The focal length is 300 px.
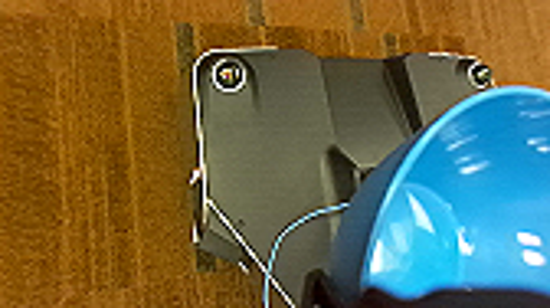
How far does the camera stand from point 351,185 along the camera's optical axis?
457mm

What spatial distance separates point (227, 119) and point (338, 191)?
0.680 ft

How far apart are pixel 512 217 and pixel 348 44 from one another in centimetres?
84.8

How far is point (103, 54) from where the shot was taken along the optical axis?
70.3 cm

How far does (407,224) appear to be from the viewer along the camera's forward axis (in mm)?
169

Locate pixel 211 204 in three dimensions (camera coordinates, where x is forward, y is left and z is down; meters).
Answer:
(0.422, 0.091, 0.072)

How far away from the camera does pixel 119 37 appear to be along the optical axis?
71.7 centimetres

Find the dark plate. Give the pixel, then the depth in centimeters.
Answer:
(270, 155), 46.2 centimeters

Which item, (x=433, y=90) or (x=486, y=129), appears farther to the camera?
(x=433, y=90)

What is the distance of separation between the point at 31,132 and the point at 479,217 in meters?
0.809

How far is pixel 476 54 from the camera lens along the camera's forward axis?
1091mm

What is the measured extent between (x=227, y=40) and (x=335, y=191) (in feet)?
1.764

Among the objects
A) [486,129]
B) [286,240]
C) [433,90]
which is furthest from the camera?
[433,90]

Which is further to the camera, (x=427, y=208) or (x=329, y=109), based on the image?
(x=329, y=109)

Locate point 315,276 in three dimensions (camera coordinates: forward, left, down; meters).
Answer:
(0.127, -0.018, 0.053)

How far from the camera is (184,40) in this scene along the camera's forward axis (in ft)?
2.497

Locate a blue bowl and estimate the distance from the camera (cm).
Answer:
(459,204), 17.1 cm

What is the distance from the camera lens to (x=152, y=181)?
70.3cm

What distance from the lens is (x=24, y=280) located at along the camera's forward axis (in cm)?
61.7
